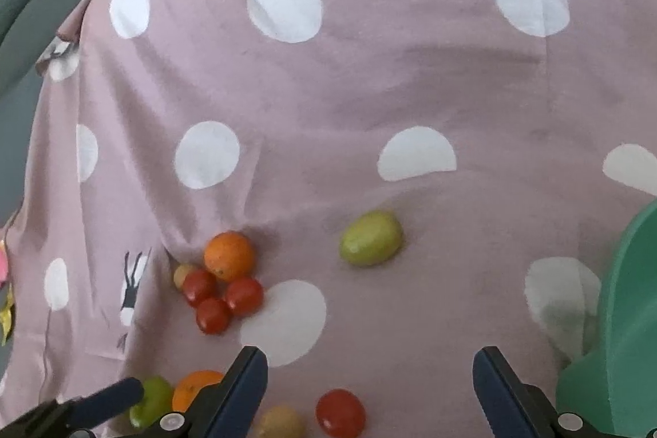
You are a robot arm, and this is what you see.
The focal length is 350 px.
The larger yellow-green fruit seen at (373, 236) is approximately 4.5 cm in width.
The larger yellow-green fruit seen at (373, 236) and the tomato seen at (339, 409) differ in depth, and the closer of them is the tomato.
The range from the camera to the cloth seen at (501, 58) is 23.4 cm.
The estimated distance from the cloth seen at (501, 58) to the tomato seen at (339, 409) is 27.3 cm.
